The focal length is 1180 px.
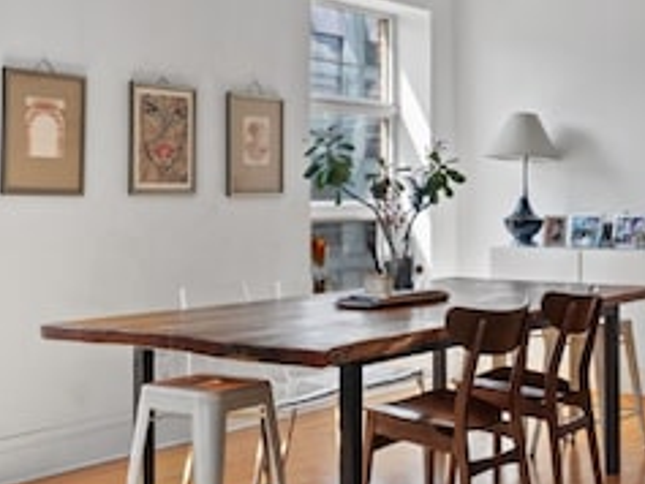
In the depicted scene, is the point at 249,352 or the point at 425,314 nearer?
the point at 249,352

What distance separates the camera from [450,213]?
7.76m

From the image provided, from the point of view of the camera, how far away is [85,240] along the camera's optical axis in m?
5.41

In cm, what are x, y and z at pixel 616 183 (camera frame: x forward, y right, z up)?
(704, 178, 35)

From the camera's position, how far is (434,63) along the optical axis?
758 cm

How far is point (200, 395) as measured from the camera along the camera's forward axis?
3487mm

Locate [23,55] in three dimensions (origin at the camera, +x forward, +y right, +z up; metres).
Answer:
(5.14, -1.25, 0.79)

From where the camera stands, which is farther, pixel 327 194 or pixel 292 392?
pixel 327 194

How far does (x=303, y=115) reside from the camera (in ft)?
21.5

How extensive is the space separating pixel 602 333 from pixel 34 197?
252cm

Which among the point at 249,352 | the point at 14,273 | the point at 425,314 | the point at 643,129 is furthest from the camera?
the point at 643,129

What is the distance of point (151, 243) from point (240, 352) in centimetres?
239

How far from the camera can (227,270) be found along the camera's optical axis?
20.1ft

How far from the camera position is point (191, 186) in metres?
5.90

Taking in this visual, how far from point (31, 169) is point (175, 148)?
821 mm

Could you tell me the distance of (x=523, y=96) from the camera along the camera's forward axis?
7442 millimetres

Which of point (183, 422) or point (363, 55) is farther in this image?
point (363, 55)

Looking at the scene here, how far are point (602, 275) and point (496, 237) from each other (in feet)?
3.61

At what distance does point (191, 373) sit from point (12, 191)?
1212 mm

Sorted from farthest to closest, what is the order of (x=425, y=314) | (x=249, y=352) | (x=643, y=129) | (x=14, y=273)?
(x=643, y=129), (x=14, y=273), (x=425, y=314), (x=249, y=352)

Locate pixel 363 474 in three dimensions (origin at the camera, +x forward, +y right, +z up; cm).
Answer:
(366, 13, -71)

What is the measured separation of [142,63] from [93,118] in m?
0.39

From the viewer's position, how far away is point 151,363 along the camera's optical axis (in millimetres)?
4069
